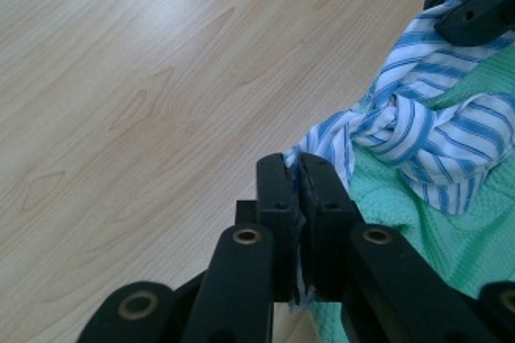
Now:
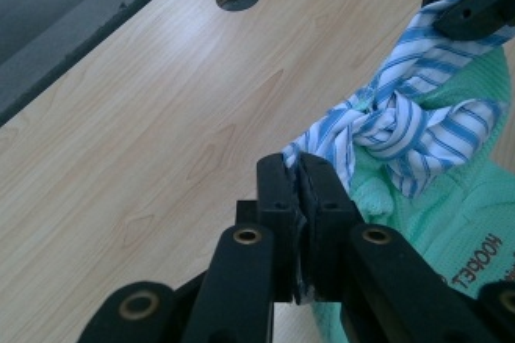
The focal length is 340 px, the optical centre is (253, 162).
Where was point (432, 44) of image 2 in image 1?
moved
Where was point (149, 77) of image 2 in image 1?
[74, 12]
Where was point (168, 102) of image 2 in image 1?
[94, 41]
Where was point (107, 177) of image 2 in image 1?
[10, 126]
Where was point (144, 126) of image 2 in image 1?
[63, 67]
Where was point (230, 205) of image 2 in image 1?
[160, 161]
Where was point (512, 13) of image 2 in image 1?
on the gripper
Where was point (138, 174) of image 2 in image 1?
[50, 123]
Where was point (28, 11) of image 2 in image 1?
out of view
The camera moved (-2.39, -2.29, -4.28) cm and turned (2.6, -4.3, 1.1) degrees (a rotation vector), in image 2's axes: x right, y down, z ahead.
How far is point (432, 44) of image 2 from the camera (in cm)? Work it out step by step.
Match in image 1: it moved, so can't triangulate
Depth by eye ≈ 11.6 cm
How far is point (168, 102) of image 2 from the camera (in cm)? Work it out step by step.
Match in image 1: (94, 41)
Lens distortion: small
Corrected for the turn = (94, 41) rotated by (-2.6, 4.3, -1.1) degrees = (124, 64)
Shift in x = 124 - 168 = -44 px
Pixels from centre = 124 - 253 = -129 px
Depth = (focal length · move right - pixels from centre · move ahead) / shift = (340 · (-2.39) - (-129) · (-4.28)) / (-44) = (-812.6 - 552.12) / (-44) = -1364.72 / (-44) = 31.0 cm
